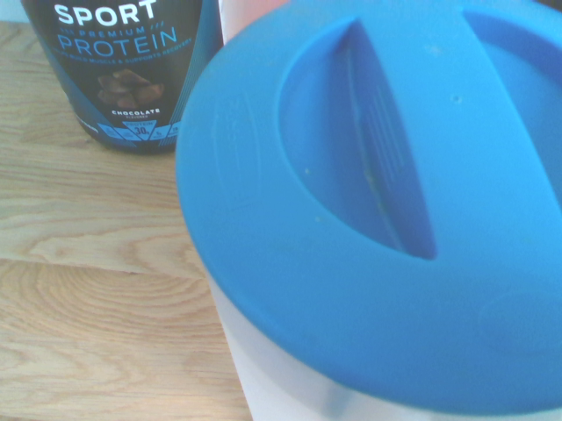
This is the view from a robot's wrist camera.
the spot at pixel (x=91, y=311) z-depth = 35 cm
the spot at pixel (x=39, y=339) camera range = 34 cm
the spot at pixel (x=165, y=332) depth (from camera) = 34 cm
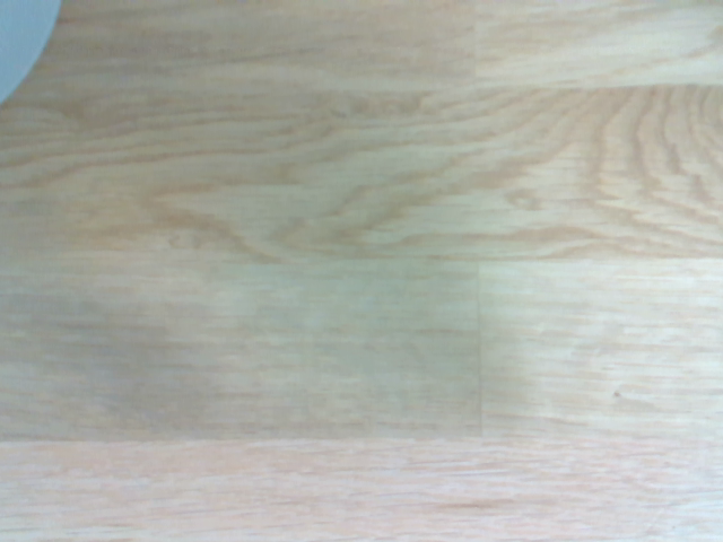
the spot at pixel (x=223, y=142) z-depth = 20 cm
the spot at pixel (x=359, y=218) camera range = 20 cm
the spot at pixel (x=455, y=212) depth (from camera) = 20 cm
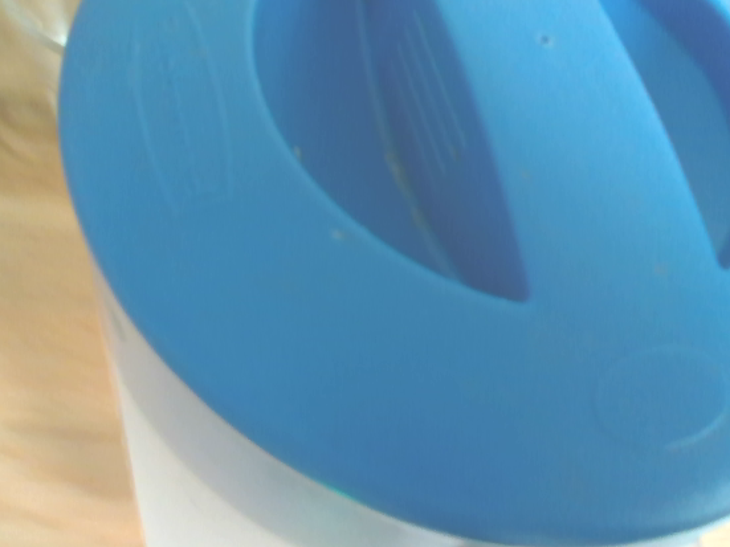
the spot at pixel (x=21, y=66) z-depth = 39 cm
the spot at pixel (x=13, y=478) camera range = 36 cm
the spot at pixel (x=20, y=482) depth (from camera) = 36 cm
